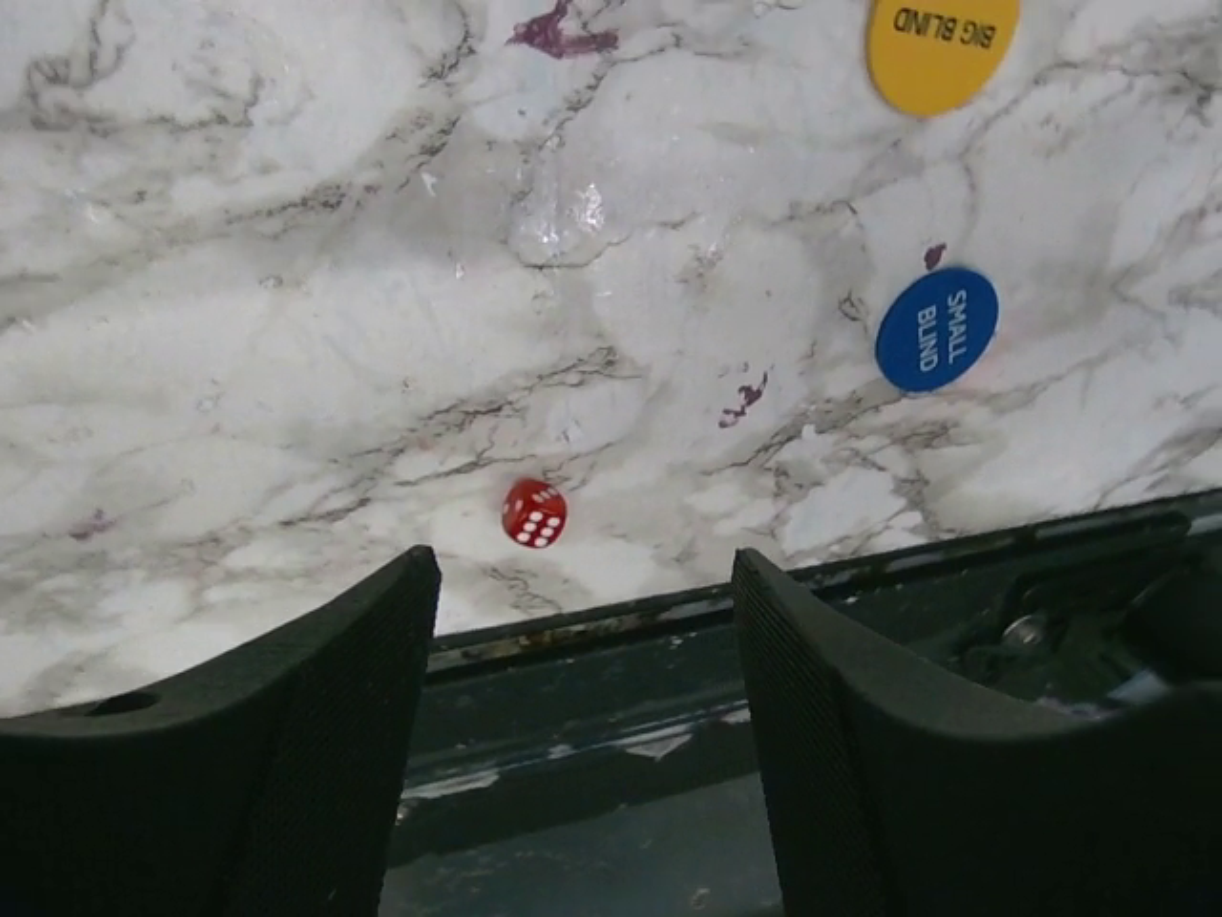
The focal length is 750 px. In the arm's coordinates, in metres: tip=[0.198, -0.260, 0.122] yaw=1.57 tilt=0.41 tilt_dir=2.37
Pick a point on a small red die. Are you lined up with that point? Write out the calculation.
Small red die: at (533, 512)
Where the gripper would land: (495, 347)
Gap right in the image ≈ 0.006 m
Gap up in the image ≈ -0.056 m
Image right, in the arm's axes = (cos(yaw), sin(yaw)) = (cos(1.57), sin(1.57)) = (0.001, 1.000)
Image up, in the arm's axes = (-sin(yaw), cos(yaw)) = (-1.000, 0.001)
Move = gap right × image right + gap up × image up = 0.006 × (0.001, 1.000) + (-0.056) × (-1.000, 0.001) = (0.056, 0.006) m
Goal = tip + move = (0.198, -0.260) + (0.056, 0.006) = (0.254, -0.254) m
Length of the move = √(0.056² + 0.006²) = 0.056 m
Lined up (within 0.02 m)? 0.056 ≥ 0.02, so no
